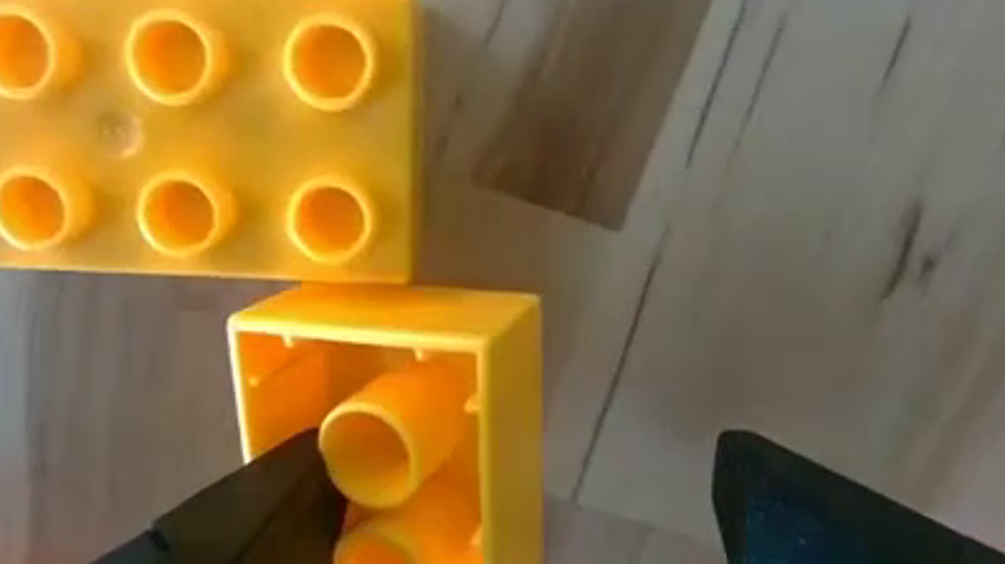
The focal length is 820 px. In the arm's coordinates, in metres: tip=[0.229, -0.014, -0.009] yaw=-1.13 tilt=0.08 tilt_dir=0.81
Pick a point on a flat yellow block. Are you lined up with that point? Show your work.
Flat yellow block: at (110, 125)
Where the gripper would land: (543, 471)
Offset right in the picture ≈ -0.047 m
Offset up in the picture ≈ 0.045 m
Picture right, in the arm's axes = (cos(yaw), sin(yaw)) = (cos(-1.13), sin(-1.13)) = (0.427, -0.904)
Picture up, in the arm's axes = (-sin(yaw), cos(yaw)) = (0.904, 0.427)
Move = offset right × picture right + offset up × picture up = -0.047 × (0.427, -0.904) + 0.045 × (0.904, 0.427) = (0.021, 0.062) m
Goal = tip + move = (0.229, -0.014) + (0.021, 0.062) = (0.250, 0.048) m
Length of the move = √(0.021² + 0.062²) = 0.065 m
Lined up (within 0.02 m)? 0.065 ≥ 0.02, so no
